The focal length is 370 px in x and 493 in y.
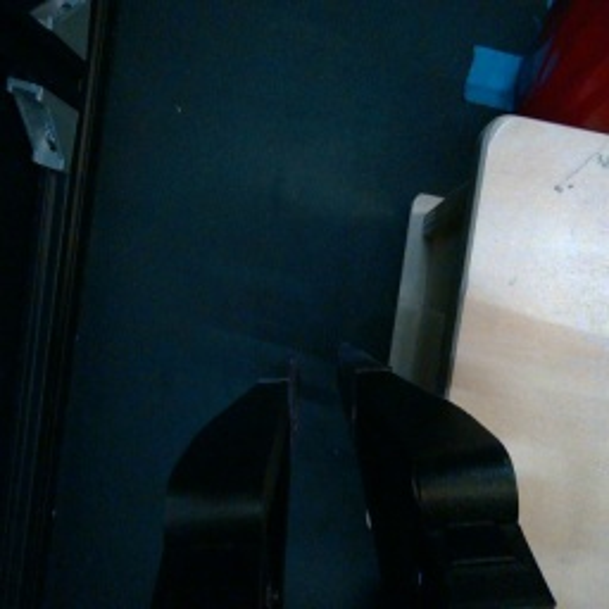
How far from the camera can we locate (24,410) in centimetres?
22.5

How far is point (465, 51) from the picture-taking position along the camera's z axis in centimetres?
22.5

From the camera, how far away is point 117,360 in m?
0.240

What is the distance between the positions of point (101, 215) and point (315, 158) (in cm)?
13.9

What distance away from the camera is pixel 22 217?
8.10 inches

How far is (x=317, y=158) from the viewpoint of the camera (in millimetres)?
230

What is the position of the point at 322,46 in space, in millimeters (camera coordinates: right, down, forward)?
(9, -122, 228)

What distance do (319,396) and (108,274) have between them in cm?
14.8

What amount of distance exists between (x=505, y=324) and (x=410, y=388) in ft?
0.137

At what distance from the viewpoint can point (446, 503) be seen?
0.071 meters

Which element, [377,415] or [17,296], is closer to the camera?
[377,415]

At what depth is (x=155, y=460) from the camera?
9.49 inches

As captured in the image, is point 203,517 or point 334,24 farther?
point 334,24

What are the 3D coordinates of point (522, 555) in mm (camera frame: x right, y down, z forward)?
(40, 34, 68)

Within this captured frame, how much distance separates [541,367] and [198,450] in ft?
0.354

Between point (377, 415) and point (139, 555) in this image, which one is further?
point (139, 555)

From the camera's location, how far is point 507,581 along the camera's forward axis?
64 mm

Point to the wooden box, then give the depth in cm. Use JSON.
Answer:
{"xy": [545, 336], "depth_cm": 12.0}
